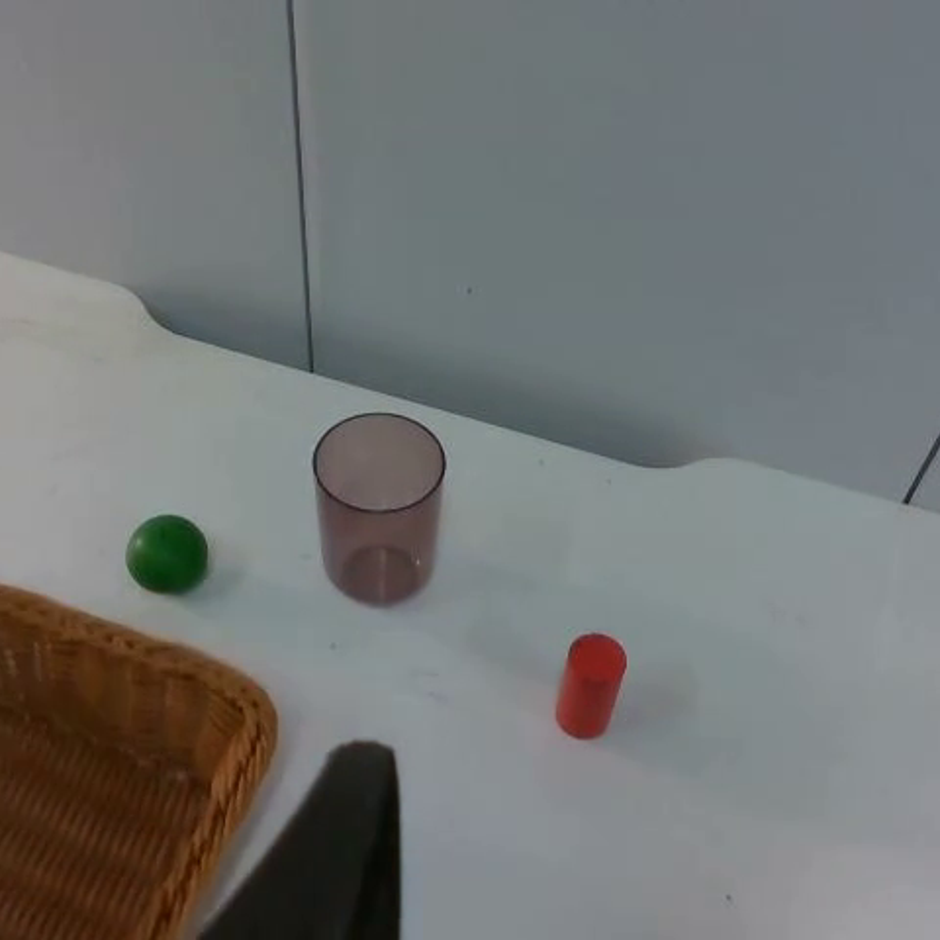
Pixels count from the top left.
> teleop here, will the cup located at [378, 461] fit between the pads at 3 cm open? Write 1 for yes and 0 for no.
0
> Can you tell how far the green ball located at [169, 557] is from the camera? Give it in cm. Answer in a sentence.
The camera is separated from the green ball located at [169, 557] by 65.4 cm.
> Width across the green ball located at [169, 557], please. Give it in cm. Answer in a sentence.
The width of the green ball located at [169, 557] is 4.4 cm.
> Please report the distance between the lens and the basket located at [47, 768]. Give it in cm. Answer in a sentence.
The distance from the camera to the basket located at [47, 768] is 59.8 cm.
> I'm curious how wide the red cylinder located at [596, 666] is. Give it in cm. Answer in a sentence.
The red cylinder located at [596, 666] has a width of 2.7 cm.
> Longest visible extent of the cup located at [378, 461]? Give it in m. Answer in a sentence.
The longest visible dimension of the cup located at [378, 461] is 0.109 m.
